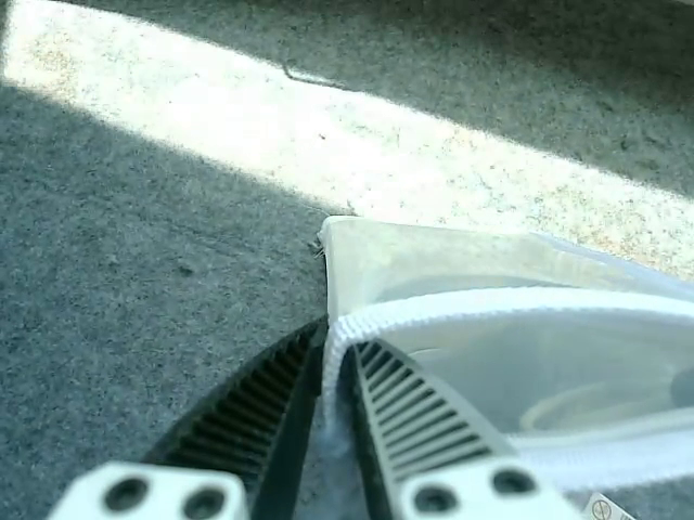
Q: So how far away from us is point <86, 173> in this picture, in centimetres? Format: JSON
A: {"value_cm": 32.7}
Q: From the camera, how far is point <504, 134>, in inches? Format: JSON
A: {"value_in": 13.5}
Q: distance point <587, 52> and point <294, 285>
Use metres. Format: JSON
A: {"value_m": 0.273}
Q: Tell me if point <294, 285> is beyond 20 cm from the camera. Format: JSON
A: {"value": true}
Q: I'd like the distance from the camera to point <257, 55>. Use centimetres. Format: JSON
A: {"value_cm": 35.4}
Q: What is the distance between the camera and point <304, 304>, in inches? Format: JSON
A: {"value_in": 12.2}
